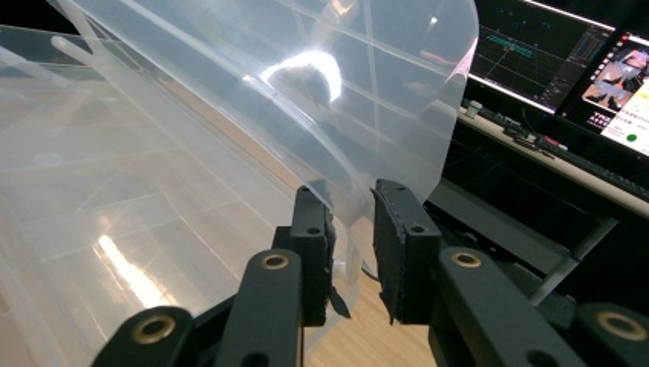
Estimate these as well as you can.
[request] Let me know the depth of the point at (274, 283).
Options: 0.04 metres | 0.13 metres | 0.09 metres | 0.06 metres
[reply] 0.06 metres
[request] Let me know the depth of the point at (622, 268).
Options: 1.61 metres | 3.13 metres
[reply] 1.61 metres
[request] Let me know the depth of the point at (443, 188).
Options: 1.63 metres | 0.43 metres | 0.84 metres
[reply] 1.63 metres
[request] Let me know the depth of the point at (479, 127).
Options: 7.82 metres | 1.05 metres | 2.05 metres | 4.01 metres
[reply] 1.05 metres
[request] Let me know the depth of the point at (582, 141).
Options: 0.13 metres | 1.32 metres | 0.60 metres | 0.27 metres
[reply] 1.32 metres
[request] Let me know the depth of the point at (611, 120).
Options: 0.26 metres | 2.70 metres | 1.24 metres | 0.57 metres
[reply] 1.24 metres
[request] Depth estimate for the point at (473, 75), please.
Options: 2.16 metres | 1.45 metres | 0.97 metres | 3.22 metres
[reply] 1.45 metres
